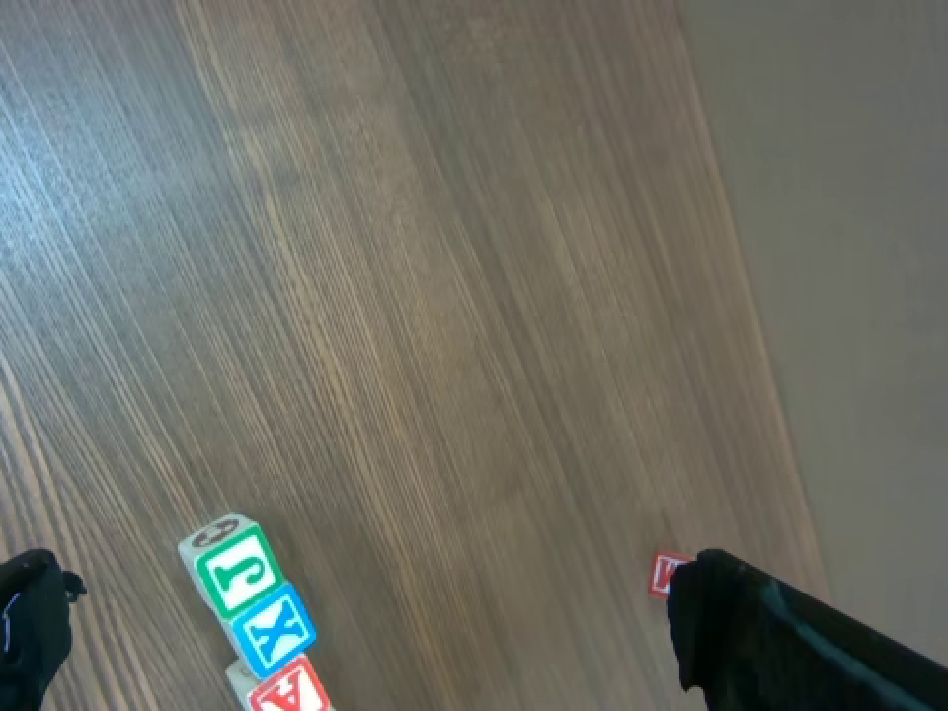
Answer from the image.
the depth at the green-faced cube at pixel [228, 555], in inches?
10.1 in

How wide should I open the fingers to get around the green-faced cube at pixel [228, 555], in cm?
3.2 cm

